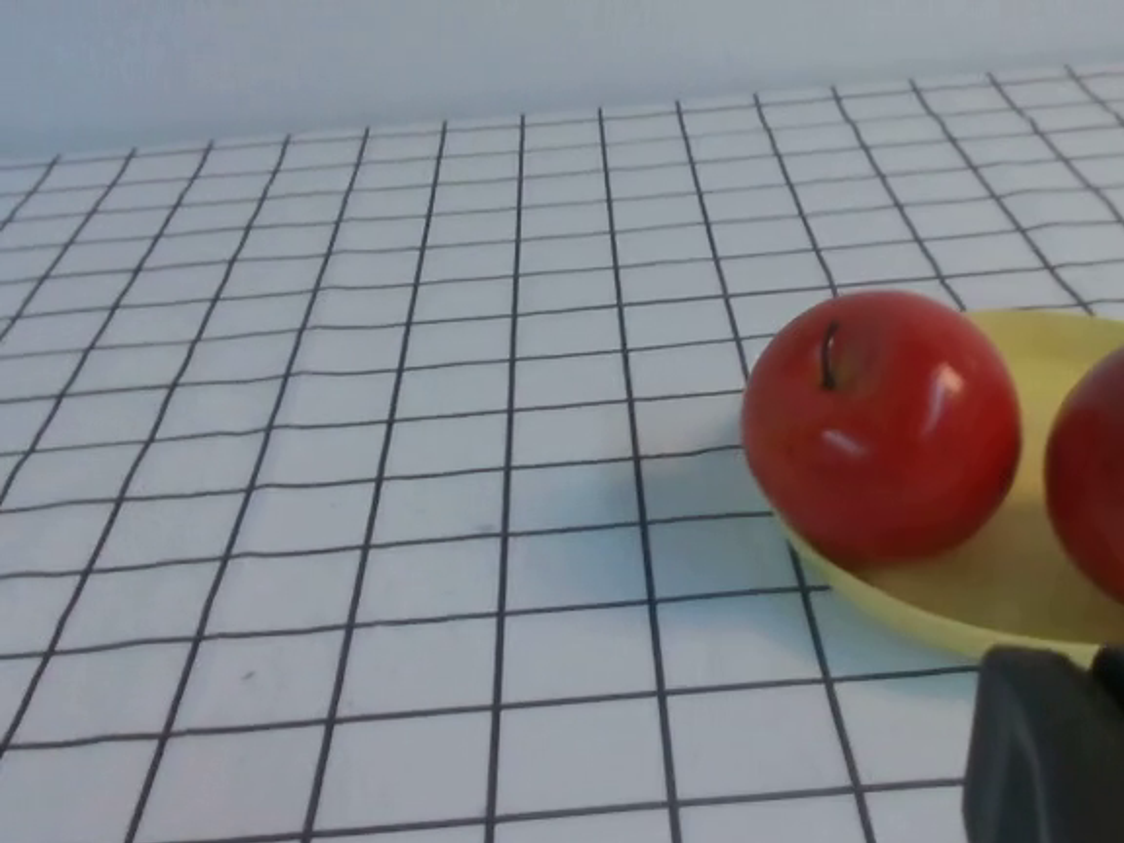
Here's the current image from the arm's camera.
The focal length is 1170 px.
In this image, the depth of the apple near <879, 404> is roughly 33 cm.
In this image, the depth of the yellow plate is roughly 36 cm.
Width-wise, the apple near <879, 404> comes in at 8 cm.
